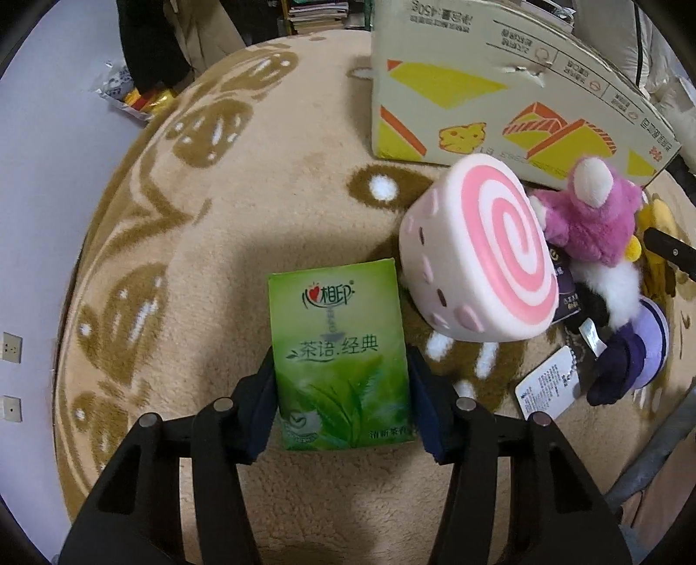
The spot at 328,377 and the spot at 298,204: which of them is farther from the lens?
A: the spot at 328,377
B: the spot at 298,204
B

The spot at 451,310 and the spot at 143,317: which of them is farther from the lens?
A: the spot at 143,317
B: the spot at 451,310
A

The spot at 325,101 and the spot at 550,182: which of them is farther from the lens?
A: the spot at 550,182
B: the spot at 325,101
B

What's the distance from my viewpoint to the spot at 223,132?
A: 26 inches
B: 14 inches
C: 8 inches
C

